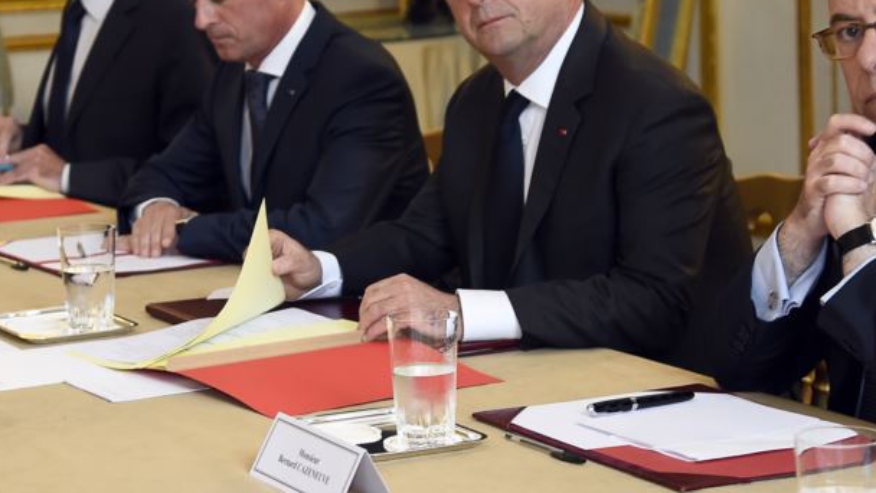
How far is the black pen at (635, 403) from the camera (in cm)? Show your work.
Edge pixels: (587, 409), (695, 394)
Actual span parallel to the image plane ≈ 11.6 cm
Span in pixels = √((695 − 587)² + (409 − 394)²) = 109 px
Focal length ≈ 1970 px
Depth = focal length × actual span ÷ span in pixels = 1970 × 11.6 ÷ 109 = 209.7 cm
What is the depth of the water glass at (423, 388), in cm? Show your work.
Edge pixels: (422, 310), (422, 448)
Actual span parallel to the image plane ≈ 14.0 cm
Span in pixels = 448 − 310 = 138 px
Depth = focal length × actual span ÷ span in pixels = 1970 × 14.0 ÷ 138 = 199.9 cm
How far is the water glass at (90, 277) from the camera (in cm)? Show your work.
Edge pixels: (86, 223), (86, 332)
Actual span parallel to the image plane ≈ 14.2 cm
Span in pixels = 332 − 223 = 109 px
Depth = focal length × actual span ÷ span in pixels = 1970 × 14.2 ÷ 109 = 256.6 cm
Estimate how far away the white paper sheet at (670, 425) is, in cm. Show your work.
Edge pixels: (555, 439), (831, 423)
Actual span parallel to the image plane ≈ 28.2 cm
Span in pixels = √((831 − 555)² + (439 − 423)²) = 276 px
Depth = focal length × actual span ÷ span in pixels = 1970 × 28.2 ÷ 276 = 201.3 cm
